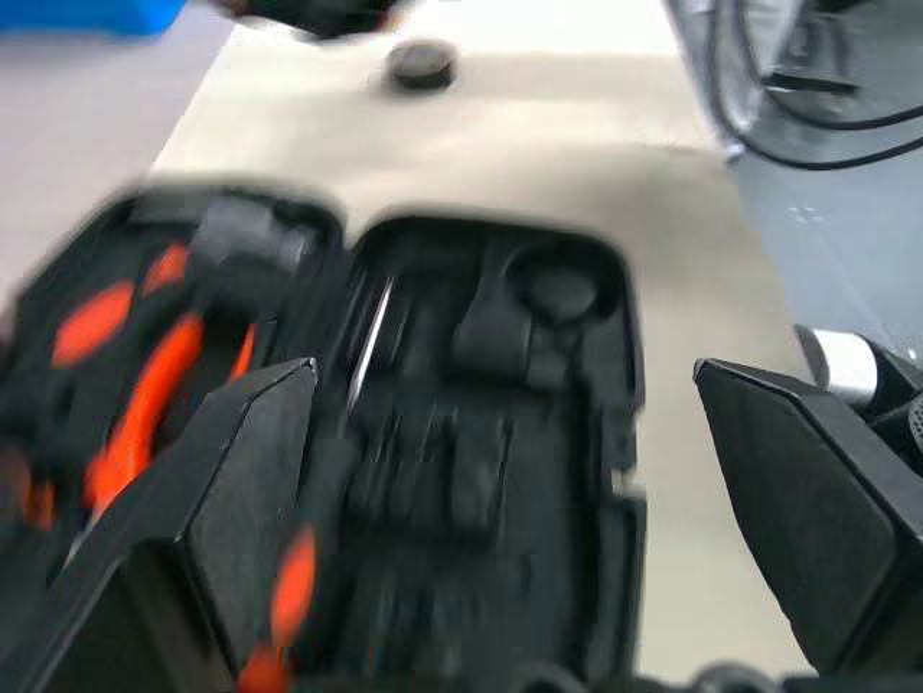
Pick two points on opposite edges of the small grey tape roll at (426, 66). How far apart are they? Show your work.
Real size ≈ 5.2 cm
Edges: (387, 66), (455, 66)
Size in pixels = 455 - 387 = 68 px
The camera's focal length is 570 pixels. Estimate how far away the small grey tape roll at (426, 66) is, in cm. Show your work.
Depth = focal length · real size / size in pixels = 570 · 5.2 / 68 = 43.6 cm
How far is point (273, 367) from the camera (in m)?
0.092
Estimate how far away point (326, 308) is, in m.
0.257
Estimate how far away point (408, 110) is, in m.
0.410
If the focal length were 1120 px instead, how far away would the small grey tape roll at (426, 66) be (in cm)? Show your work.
Depth = focal length · real size / size in pixels = 1120 · 5.2 / 68 = 85.6 cm
